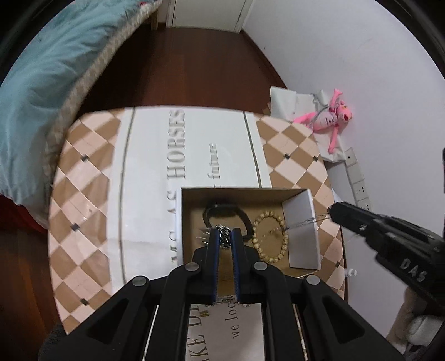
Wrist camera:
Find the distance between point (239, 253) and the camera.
Maybe 9.0 centimetres.

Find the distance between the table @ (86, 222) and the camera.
Maybe 19.2 centimetres.

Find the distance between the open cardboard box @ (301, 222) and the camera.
Maybe 23.1 centimetres.

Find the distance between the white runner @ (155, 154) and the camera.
Maybe 25.7 centimetres.

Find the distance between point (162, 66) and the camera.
Maybe 95.7 centimetres.

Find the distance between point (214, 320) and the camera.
Maybe 19.5 centimetres.

